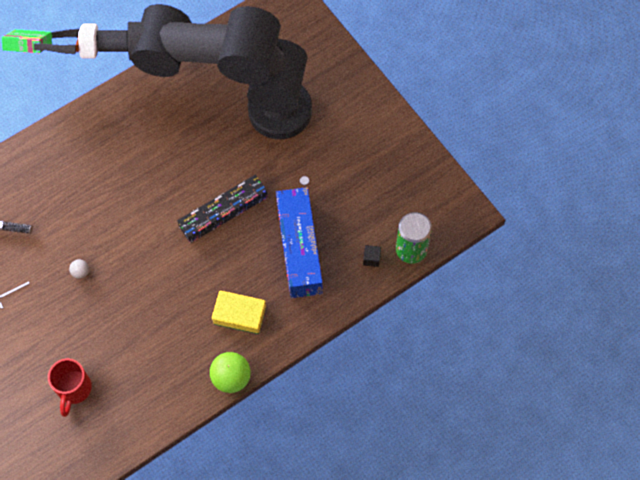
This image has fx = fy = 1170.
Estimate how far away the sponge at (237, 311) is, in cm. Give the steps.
Real size ≈ 10.0 cm
Opposite edges: (215, 307), (263, 317)
Size in the image = √((263 - 215)² + (317 - 307)²) = 49 px
Depth = focal length × real size / size in the image = 1170 × 10.0 / 49 = 238.8 cm
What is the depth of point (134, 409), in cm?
232.4
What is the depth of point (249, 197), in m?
2.463
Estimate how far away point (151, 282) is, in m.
2.430
